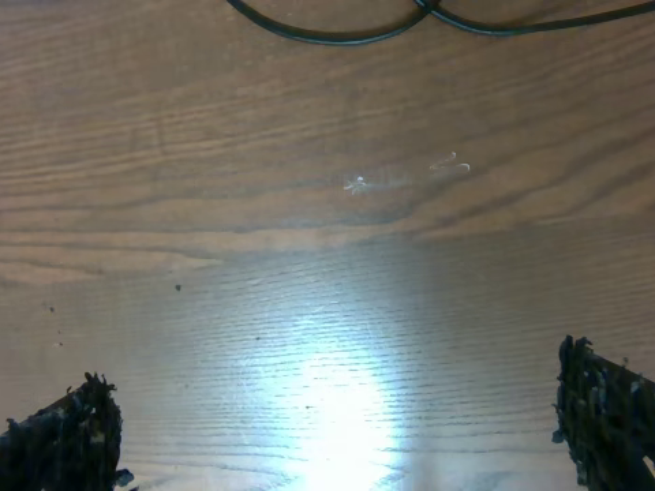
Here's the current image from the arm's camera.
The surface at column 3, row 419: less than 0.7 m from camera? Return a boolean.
true
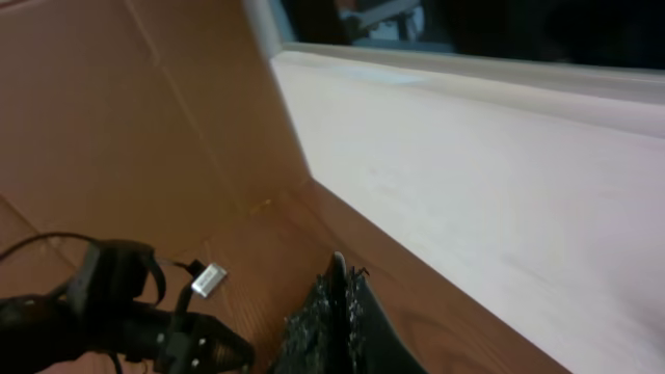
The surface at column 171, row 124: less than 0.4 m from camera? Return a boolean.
false
